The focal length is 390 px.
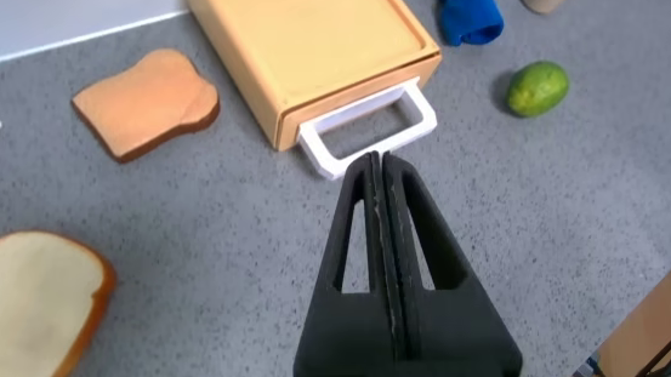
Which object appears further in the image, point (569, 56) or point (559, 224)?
point (569, 56)

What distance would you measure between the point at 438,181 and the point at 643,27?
1.746 feet

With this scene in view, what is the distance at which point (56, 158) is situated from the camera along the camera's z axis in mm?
365

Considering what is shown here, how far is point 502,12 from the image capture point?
0.580m

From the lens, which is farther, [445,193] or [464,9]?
[464,9]

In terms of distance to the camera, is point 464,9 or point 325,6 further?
point 464,9

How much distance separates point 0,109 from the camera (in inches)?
14.61

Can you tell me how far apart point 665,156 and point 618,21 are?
25.8cm

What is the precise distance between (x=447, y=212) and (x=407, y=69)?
0.159 meters

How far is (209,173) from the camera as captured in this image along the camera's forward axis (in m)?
0.390

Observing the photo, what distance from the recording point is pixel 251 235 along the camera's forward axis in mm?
375

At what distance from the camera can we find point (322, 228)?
392mm

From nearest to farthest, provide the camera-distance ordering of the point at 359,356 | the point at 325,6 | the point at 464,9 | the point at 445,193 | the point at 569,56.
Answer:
the point at 359,356 → the point at 325,6 → the point at 445,193 → the point at 464,9 → the point at 569,56

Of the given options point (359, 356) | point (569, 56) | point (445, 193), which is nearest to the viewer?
point (359, 356)

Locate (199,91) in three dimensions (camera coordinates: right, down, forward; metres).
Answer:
(-0.136, -0.097, 0.395)

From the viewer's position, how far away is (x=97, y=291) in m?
0.314

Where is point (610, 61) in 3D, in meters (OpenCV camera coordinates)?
(0.431, -0.199, 0.592)

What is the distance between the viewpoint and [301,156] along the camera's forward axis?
0.418m

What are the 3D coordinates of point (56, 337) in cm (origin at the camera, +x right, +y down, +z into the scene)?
(-20.7, 11.1, 29.6)

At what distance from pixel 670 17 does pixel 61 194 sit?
0.959m

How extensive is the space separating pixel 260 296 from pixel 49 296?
0.528 ft

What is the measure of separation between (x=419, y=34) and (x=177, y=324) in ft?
1.200

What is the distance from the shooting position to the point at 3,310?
29.5 centimetres
